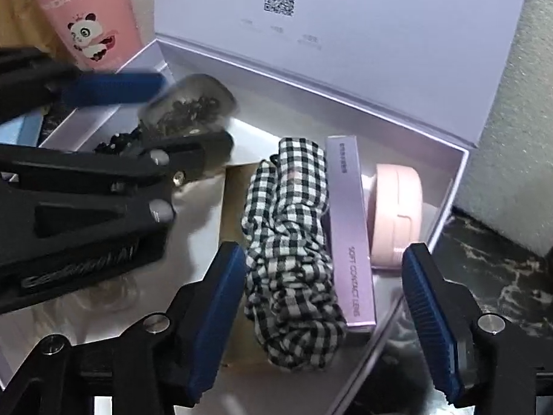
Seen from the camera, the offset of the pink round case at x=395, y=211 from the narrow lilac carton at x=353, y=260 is 19 millimeters right, 16 millimeters up and 15 millimeters forward.
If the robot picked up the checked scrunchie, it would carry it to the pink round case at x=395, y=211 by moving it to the right in the frame.
